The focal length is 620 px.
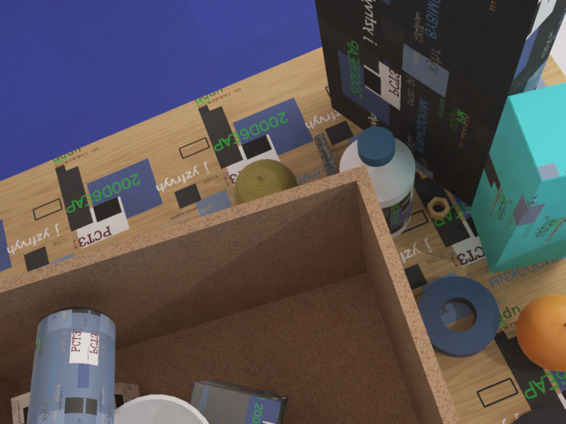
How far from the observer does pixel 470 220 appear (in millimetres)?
611

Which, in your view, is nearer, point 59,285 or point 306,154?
point 59,285

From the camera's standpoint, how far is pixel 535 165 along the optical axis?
15.72 inches

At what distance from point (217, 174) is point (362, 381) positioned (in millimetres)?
265

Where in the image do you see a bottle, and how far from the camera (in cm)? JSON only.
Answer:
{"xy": [385, 173], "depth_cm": 50.9}

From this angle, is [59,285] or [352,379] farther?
[352,379]

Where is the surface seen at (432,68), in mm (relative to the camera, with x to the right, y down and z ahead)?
(113, -109, 470)

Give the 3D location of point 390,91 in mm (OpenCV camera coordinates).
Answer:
(95, -107, 551)

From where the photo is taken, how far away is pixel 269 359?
0.589m

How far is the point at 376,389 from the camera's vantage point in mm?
564

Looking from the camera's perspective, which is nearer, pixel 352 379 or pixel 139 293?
pixel 139 293

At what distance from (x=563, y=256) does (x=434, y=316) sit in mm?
137

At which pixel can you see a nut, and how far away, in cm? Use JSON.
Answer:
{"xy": [438, 202], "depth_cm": 61.7}

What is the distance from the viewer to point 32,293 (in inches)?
17.01

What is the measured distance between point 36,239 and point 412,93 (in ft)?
1.407

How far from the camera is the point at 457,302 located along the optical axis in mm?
584

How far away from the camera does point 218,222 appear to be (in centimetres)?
41.0

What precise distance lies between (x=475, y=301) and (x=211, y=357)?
9.96 inches

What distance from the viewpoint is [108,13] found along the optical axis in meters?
0.790
